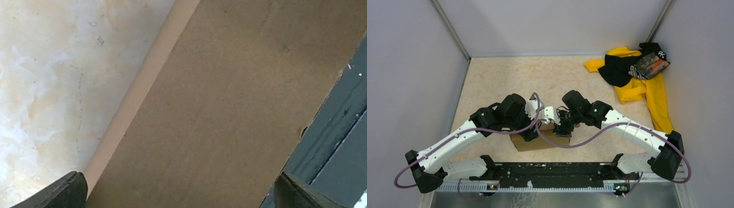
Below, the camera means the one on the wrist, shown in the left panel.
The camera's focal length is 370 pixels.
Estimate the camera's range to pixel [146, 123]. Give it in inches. 5.6
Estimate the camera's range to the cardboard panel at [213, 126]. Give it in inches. 5.3
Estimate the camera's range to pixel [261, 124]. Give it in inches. 5.2
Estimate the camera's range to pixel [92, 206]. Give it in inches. 5.5
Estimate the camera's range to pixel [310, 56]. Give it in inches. 5.1
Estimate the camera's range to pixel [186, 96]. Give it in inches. 5.5
